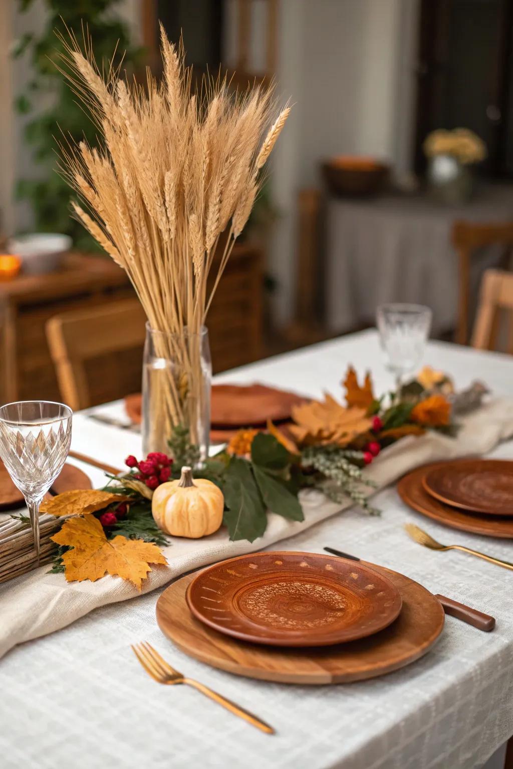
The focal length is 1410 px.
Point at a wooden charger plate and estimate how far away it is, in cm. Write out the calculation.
Location: (317, 658)
Endpoints: (175, 642), (438, 638)
Span in pixels = sqrt((438 - 175)^2 + (642 - 638)^2) = 263 px
Physical span: about 28.0 cm
Depth = focal length * physical span / span in pixels = 1410 * 28.0 / 263 = 150.1 cm
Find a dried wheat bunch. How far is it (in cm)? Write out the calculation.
Location: (168, 175)
Endpoints: (162, 28), (182, 330)
Span in pixels = sqrt((182 - 162)^2 + (330 - 28)^2) = 303 px
Physical span: about 38.6 cm
Depth = focal length * physical span / span in pixels = 1410 * 38.6 / 303 = 179.6 cm
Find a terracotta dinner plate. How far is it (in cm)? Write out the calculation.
Location: (293, 598)
Endpoints: (187, 595), (401, 603)
Span in pixels = sqrt((401 - 187)^2 + (603 - 595)^2) = 214 px
Physical span: about 24.1 cm
Depth = focal length * physical span / span in pixels = 1410 * 24.1 / 214 = 158.8 cm
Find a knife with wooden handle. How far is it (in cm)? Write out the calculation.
Location: (445, 603)
Endpoints: (325, 547), (494, 626)
Span in pixels = sqrt((494 - 325)^2 + (626 - 547)^2) = 187 px
Physical span: about 21.2 cm
Depth = focal length * physical span / span in pixels = 1410 * 21.2 / 187 = 159.9 cm
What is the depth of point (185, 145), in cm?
176.5
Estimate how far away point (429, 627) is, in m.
1.545
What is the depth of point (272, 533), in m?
1.793
